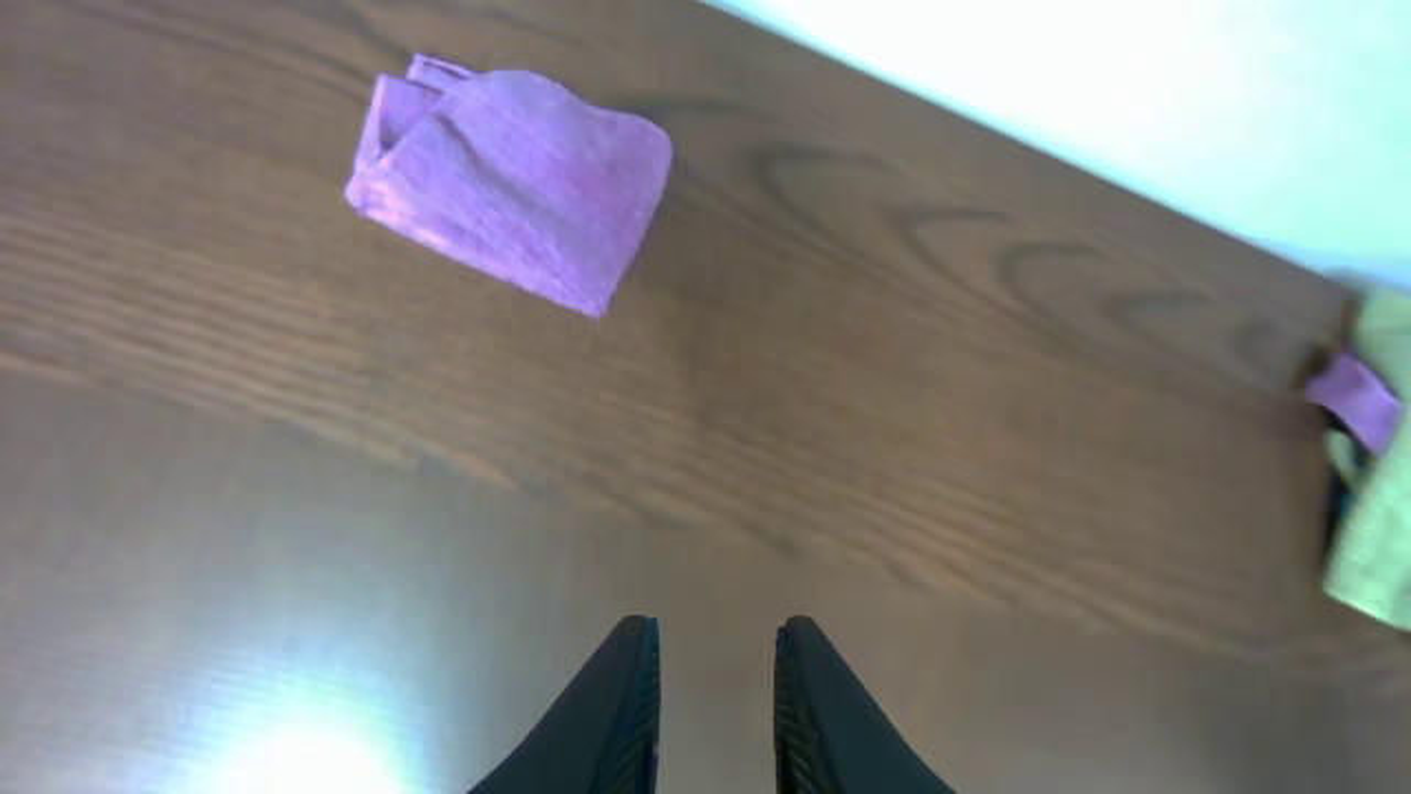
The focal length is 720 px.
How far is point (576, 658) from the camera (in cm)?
41.3
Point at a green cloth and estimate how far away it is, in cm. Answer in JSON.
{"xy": [1370, 563], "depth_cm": 56.7}
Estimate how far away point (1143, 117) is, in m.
0.530
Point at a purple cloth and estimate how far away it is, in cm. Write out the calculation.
Position in the image: (508, 173)
Edge pixels: (368, 113), (645, 229)
Size in the image = √((645 − 368)² + (229 − 113)²) = 300 px
Actual size ≈ 16.0 cm
Distance = focal length × actual size / size in the image = 720 × 16.0 / 300 = 38.4 cm
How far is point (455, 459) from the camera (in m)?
0.408
